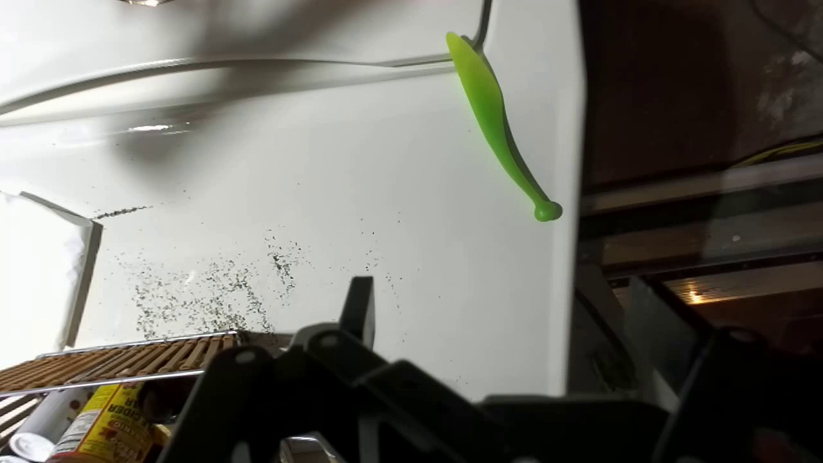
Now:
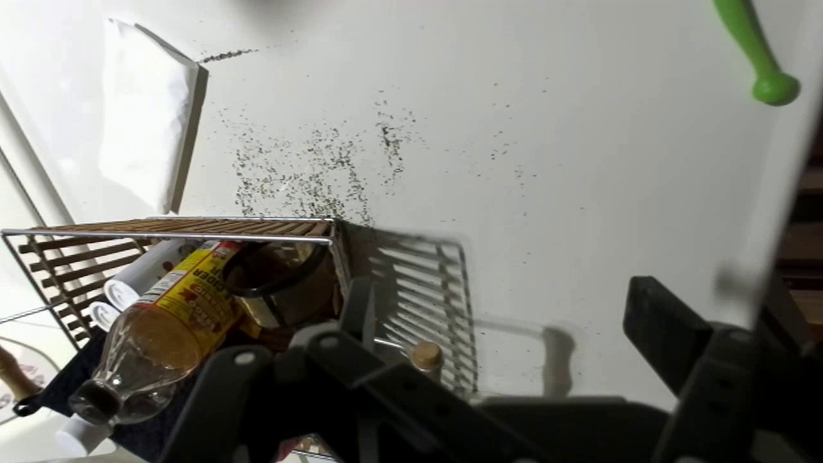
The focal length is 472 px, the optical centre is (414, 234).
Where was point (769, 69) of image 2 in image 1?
[540, 199]
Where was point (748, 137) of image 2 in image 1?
[537, 239]
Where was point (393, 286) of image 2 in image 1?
hidden
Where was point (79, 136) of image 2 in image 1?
out of view
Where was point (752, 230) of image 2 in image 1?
[553, 296]
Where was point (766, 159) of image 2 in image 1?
[551, 251]
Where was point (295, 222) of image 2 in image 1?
[201, 341]
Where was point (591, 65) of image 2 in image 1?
[428, 202]
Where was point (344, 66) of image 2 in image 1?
[234, 214]
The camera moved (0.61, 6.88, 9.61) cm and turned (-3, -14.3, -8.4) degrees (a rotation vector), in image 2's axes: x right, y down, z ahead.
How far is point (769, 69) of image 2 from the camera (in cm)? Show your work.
In image 1: (540, 199)
Lens distortion: small
Corrected for the turn = (540, 199) rotated by (3, 14.3, 8.4) degrees = (685, 199)
Parallax in y = 199 - 69 = 130 px
Pixels from centre = 199 - 234 = -35 px
Depth = (focal length · move down - pixels from centre · move ahead) / parallax = (472 · 6.88 - (-35) · 9.61) / 130 = (3247.36 - (-336.35)) / 130 = 3583.71 / 130 = 27.6 cm
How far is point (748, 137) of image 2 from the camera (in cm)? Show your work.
In image 1: (537, 239)
Lens distortion: small
Corrected for the turn = (537, 239) rotated by (3, 14.3, 8.4) degrees = (674, 243)
Parallax in y = 243 - 137 = 106 px
Pixels from centre = 243 - 234 = 9 px
Depth = (focal length · move down - pixels from centre · move ahead) / parallax = (472 · 6.88 - 9 · 9.61) / 106 = (3247.36 - 86.49) / 106 = 3160.87 / 106 = 29.8 cm
